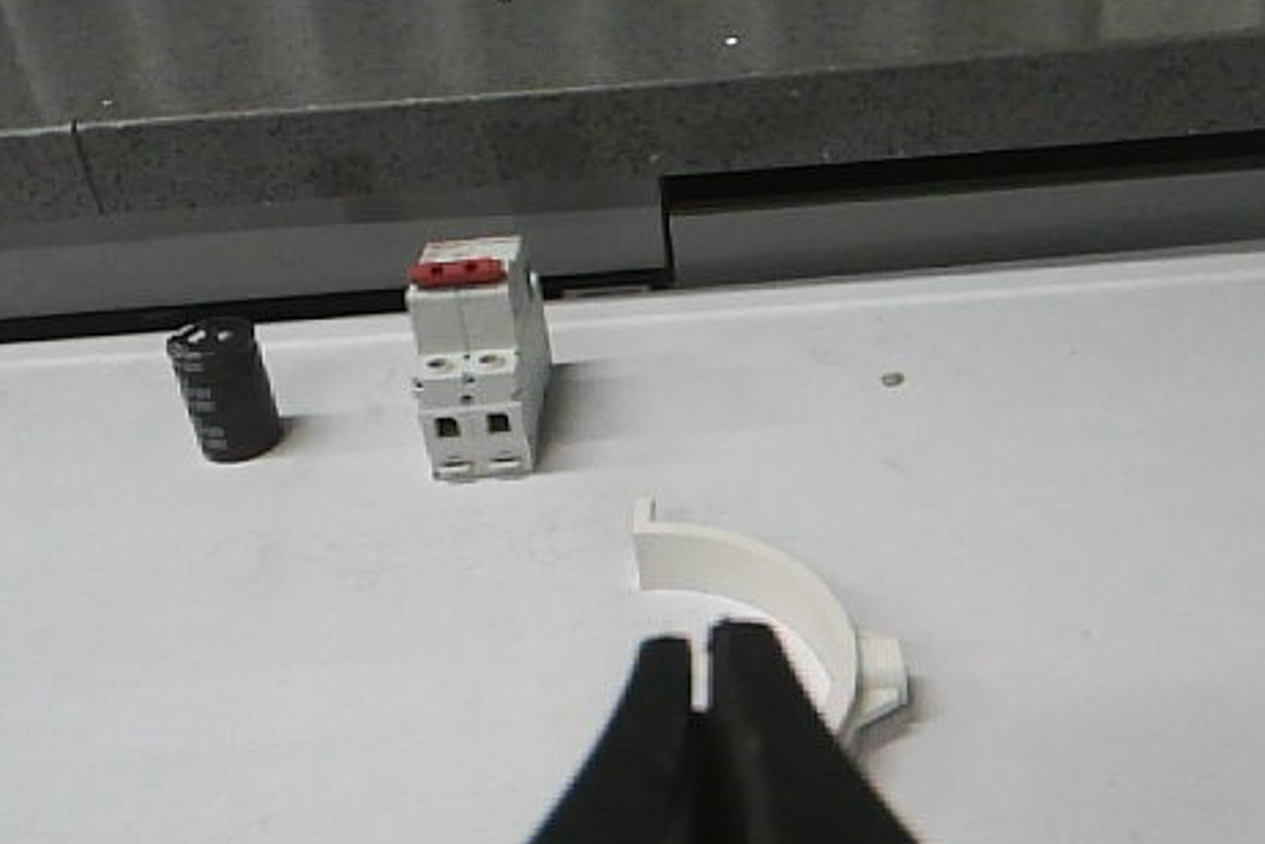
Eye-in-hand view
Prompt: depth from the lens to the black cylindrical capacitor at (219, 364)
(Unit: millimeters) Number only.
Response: 478

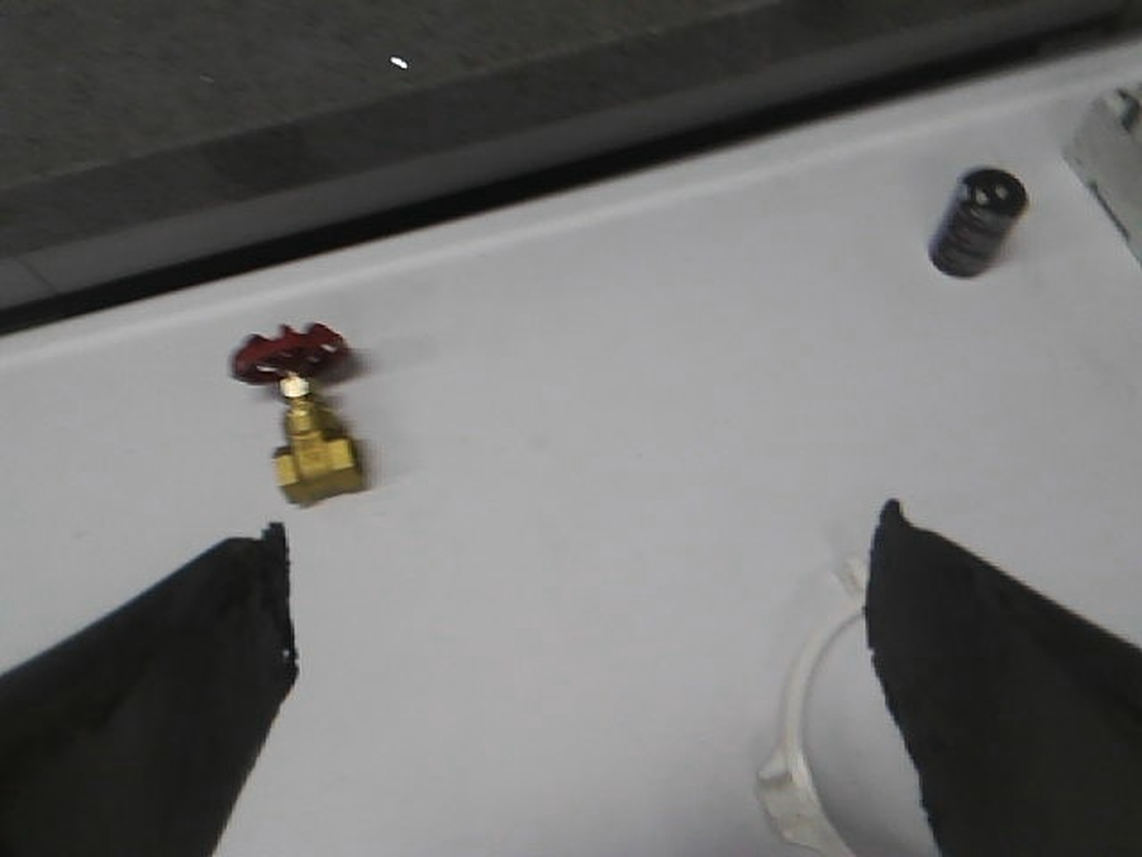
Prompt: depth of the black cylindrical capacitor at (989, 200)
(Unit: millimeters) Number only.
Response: 388

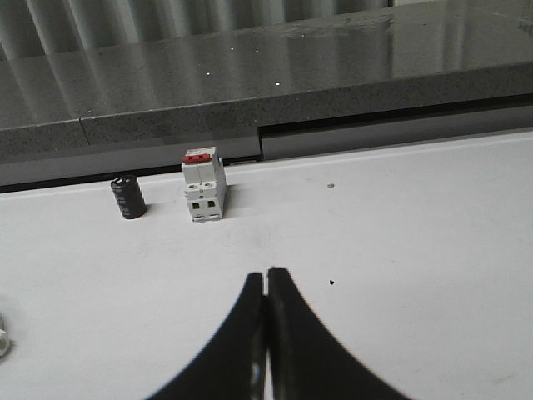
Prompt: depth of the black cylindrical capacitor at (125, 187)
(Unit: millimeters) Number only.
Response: 477

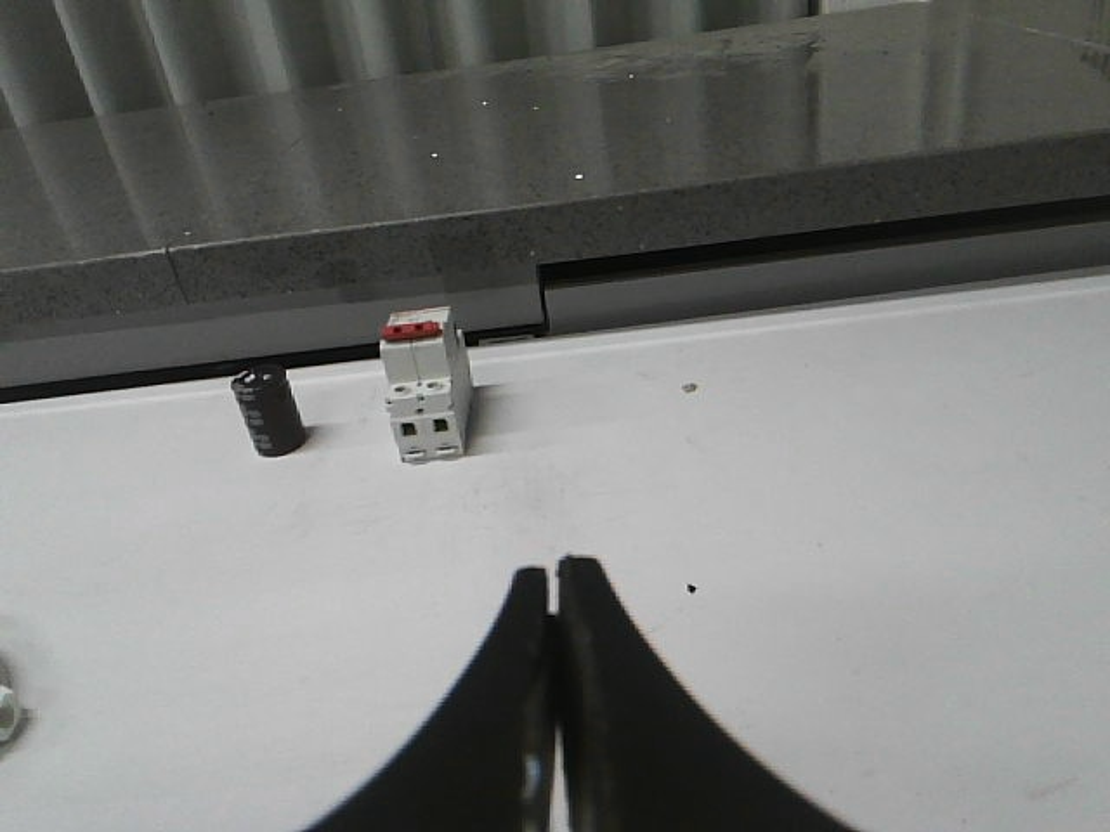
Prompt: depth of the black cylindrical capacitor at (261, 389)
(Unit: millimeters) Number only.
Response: 477

